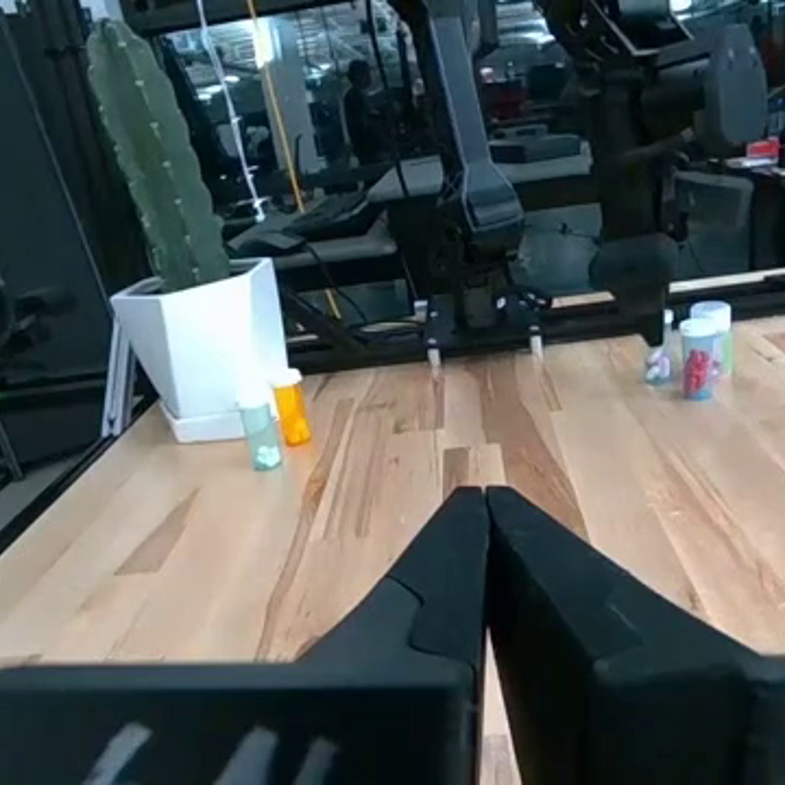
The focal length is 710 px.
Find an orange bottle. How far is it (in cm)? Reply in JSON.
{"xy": [286, 382], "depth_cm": 58.1}
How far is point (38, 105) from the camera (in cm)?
282.7
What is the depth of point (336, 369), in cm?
76.1
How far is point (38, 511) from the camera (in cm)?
54.8
